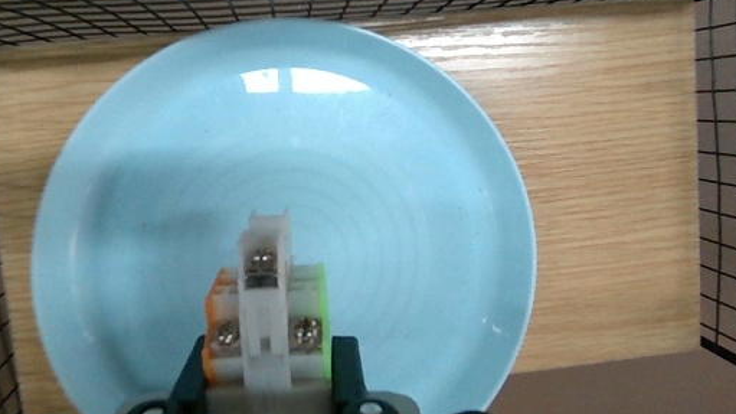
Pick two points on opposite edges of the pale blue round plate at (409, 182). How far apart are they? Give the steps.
True size ~ 18.1 cm
Edge pixels: (36, 224), (533, 222)
Size in the image = sqrt((533 - 36)**2 + (224 - 222)**2) = 497 px
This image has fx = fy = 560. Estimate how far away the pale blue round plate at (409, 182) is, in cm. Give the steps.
Depth = focal length * true size / size in the image = 560 * 18.1 / 497 = 20.4 cm
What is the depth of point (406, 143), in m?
0.218
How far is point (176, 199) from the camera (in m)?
0.215
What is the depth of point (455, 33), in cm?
21.9
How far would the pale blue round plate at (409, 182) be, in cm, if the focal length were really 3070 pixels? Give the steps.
Depth = focal length * true size / size in the image = 3070 * 18.1 / 497 = 111.8 cm
